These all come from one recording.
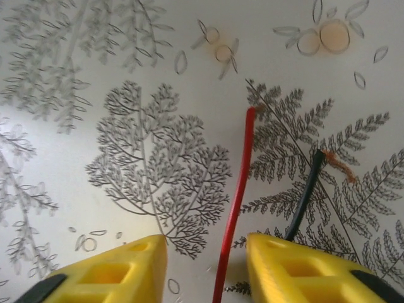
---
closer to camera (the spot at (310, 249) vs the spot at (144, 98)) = the spot at (310, 249)
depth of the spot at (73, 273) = 0.065 meters
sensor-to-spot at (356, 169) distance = 0.093 meters
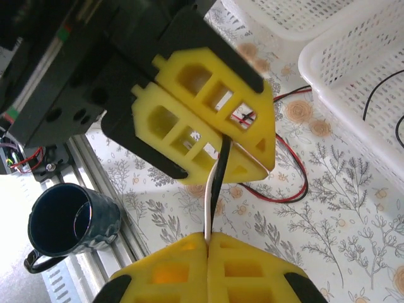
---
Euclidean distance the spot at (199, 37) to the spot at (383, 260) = 0.361 meters
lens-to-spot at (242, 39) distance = 0.451 meters
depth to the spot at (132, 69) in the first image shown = 0.103 meters
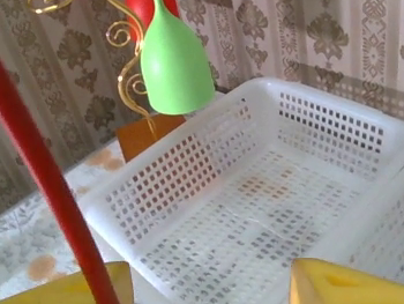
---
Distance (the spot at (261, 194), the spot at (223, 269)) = 0.125 meters
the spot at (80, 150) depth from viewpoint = 0.864 meters
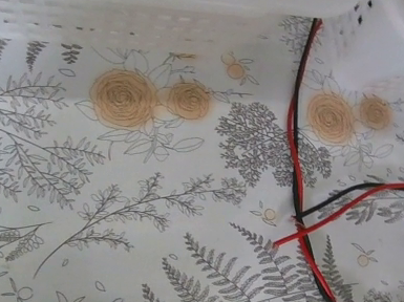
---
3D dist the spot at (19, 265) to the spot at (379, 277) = 0.221 meters
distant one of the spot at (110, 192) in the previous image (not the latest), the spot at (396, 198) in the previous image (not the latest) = the spot at (110, 192) in the previous image (not the latest)
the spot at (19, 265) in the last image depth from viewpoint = 0.211 meters
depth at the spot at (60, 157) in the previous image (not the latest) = 0.839 meters
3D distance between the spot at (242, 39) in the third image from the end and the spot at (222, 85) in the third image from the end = 0.409 meters
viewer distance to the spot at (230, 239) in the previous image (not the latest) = 0.581 meters
